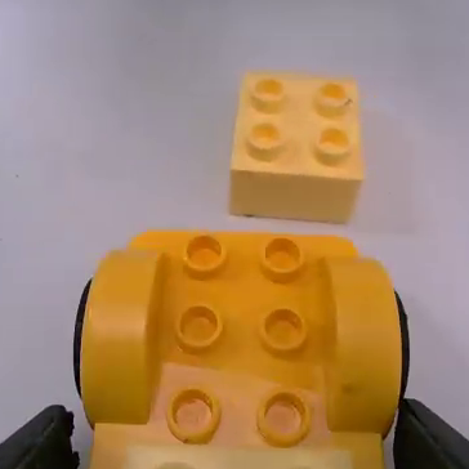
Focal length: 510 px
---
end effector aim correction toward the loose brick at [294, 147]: right 1 centimeter / up 4 centimeters
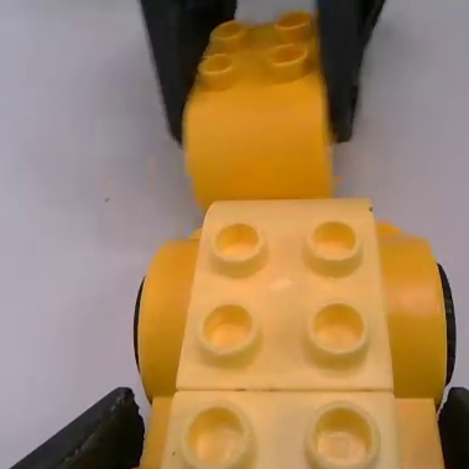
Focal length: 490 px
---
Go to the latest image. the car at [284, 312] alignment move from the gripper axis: left 0 centimeters / up 3 centimeters
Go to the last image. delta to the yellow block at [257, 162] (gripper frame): left 1 centimeter / up 4 centimeters / forward 4 centimeters
